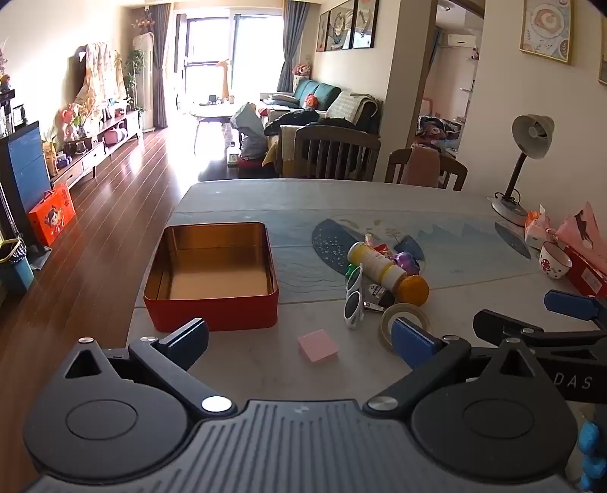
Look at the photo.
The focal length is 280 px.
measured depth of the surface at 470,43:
309 centimetres
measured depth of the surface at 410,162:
123 centimetres
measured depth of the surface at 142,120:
373 centimetres
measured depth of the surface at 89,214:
191 centimetres
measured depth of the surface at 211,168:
279 centimetres
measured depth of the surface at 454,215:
75 centimetres
